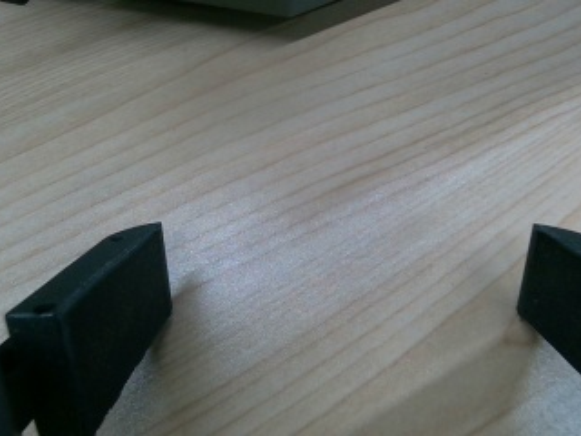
Checking the spot at x=215, y=162 against the spot at x=431, y=353, the farther from the camera turns out to be the spot at x=215, y=162.
Between the spot at x=545, y=213 and the spot at x=472, y=60, the distance is 6.4 cm.
Along the camera's viewing axis, the spot at x=360, y=19 is 15.5 cm out.
The distance of the spot at x=215, y=162 from the spot at x=360, y=19 is about 8.5 cm.
For the spot at x=382, y=255 versus the spot at x=472, y=60, the deeper object is the spot at x=472, y=60.
